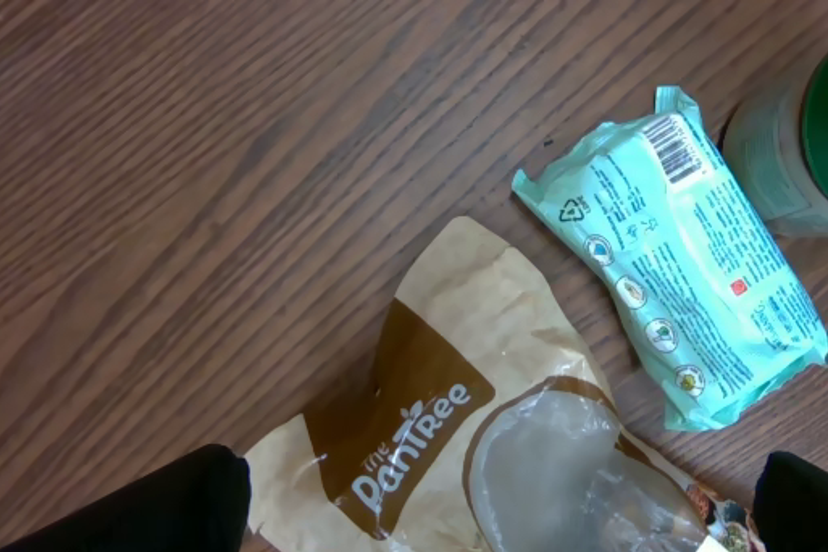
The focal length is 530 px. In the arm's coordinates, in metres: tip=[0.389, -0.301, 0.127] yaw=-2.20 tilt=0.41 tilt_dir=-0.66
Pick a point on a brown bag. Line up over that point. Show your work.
Brown bag: at (436, 396)
Going straight down, the gripper lands at: (487, 371)
Gap right in the picture ≈ -0.018 m
Gap up in the picture ≈ -0.007 m
Picture right, in the arm's axes = (cos(yaw), sin(yaw)) = (cos(-2.20), sin(-2.20)) = (-0.589, -0.808)
Picture up, in the arm's axes = (-sin(yaw), cos(yaw)) = (0.808, -0.589)
Move = gap right * picture right + gap up * picture up = -0.018 * (-0.589, -0.808) + (-0.007) * (0.808, -0.589) = (0.005, 0.019) m
Goal = tip + move = (0.389, -0.301) + (0.005, 0.019) = (0.394, -0.282) m
Distance to move = sqrt(0.005^2 + 0.019^2) = 0.01965 m
Lined up to begin with (within 0.02 m)? 0.01965 < 0.02, so yes
